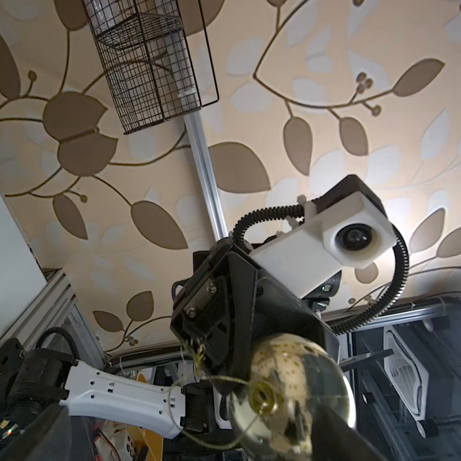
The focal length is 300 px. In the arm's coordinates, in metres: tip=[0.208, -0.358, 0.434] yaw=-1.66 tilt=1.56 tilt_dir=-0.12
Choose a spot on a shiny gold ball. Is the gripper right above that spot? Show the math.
Shiny gold ball: at (297, 380)
Going straight down, the gripper lands: left of the image
Error right in the image ≈ 0.033 m
Error up in the image ≈ 0.031 m
Image right, in the arm's axes = (cos(yaw), sin(yaw)) = (cos(-1.66), sin(-1.66)) = (-0.089, -0.996)
Image up, in the arm's axes = (-sin(yaw), cos(yaw)) = (0.996, -0.089)
Move = error right * image right + error up * image up = 0.033 * (-0.089, -0.996) + 0.031 * (0.996, -0.089) = (0.028, -0.036) m
New position = tip + move = (0.208, -0.358) + (0.028, -0.036) = (0.236, -0.394) m
Distance to move = sqrt(0.028^2 + (-0.036)^2) = 0.046 m
Lined up (within 0.02 m)? 0.046 >= 0.02, so no
